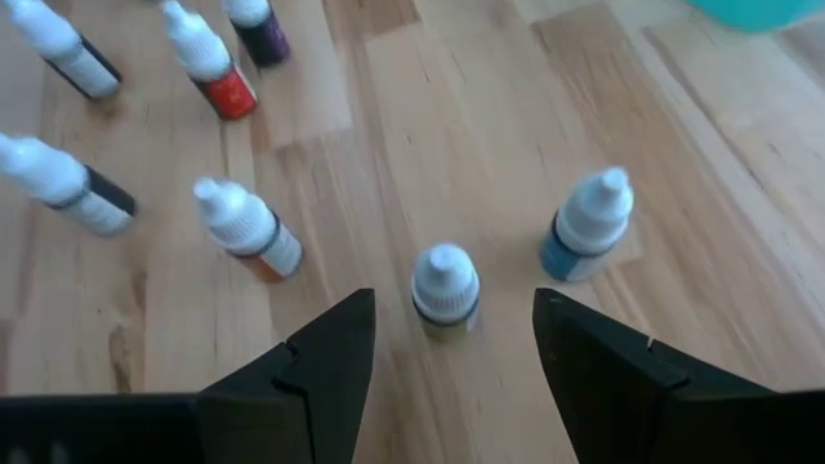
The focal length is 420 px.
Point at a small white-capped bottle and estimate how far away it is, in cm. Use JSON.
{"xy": [445, 277], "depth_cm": 9.6}
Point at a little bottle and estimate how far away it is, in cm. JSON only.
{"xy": [213, 71], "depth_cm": 15.6}
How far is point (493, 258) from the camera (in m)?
0.143
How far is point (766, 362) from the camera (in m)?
0.121
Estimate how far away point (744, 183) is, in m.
0.147
